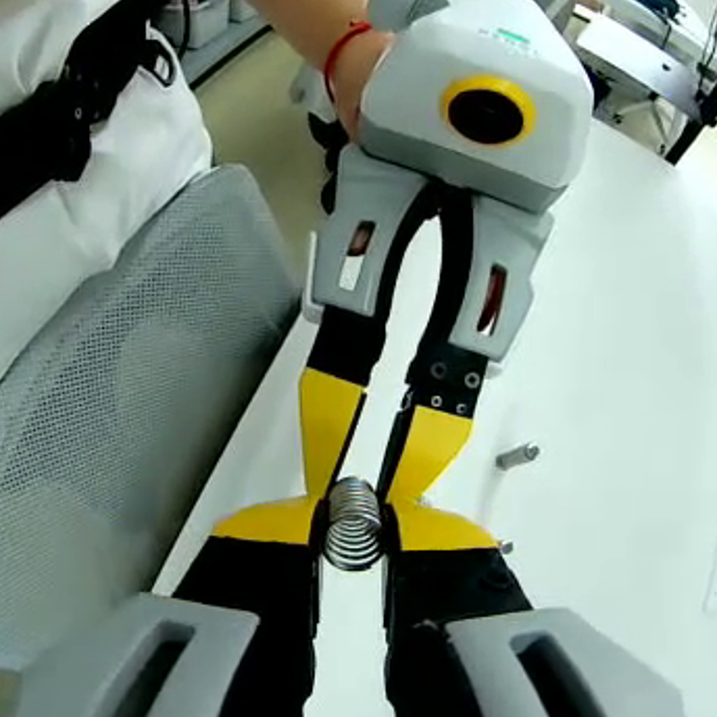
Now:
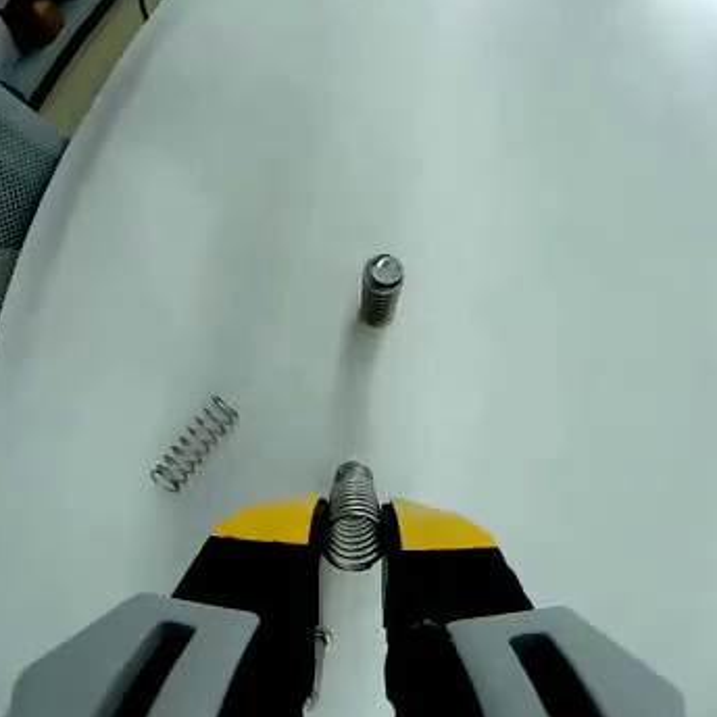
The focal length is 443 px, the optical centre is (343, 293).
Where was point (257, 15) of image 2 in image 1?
hidden
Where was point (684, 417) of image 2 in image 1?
[639, 536]
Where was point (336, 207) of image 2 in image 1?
[491, 396]
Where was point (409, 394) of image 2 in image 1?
[512, 502]
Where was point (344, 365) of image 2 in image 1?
[485, 483]
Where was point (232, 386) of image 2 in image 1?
hidden
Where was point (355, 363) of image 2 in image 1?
[490, 483]
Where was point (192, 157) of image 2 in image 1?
[413, 341]
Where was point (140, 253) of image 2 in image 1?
[377, 396]
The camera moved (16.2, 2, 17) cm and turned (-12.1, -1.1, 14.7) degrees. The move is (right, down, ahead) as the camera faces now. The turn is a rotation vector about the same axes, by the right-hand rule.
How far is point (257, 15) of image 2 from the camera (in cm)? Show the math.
Same point in image 1: hidden, so can't triangulate
Depth ~ 28.5 cm
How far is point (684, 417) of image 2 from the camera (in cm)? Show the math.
Same point in image 1: (639, 536)
Lens distortion: too large to triangulate
Depth ~ 19.5 cm
